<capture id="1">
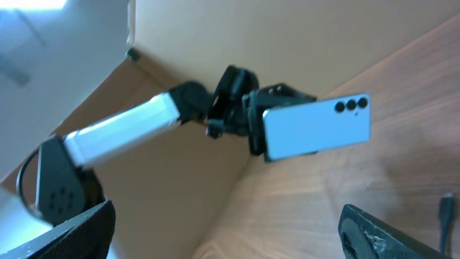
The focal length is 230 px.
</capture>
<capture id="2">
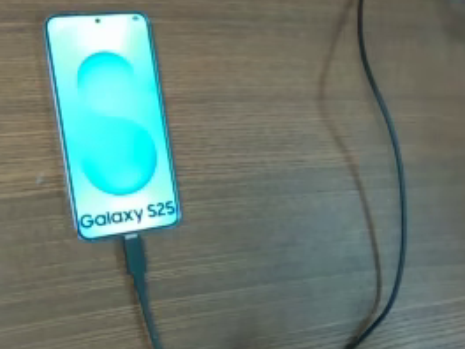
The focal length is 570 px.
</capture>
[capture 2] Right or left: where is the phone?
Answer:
Left.
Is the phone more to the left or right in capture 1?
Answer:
Right.
